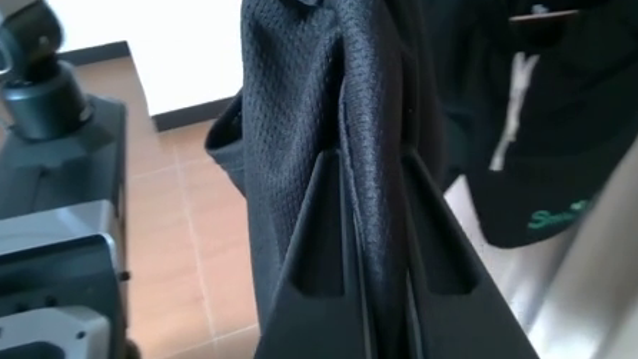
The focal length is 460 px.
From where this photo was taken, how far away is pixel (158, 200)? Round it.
1.60m, roughly.
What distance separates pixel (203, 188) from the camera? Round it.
That's 1.64m.
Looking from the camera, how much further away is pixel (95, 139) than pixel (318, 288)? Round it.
Pixel (95, 139) is 0.46m farther back.
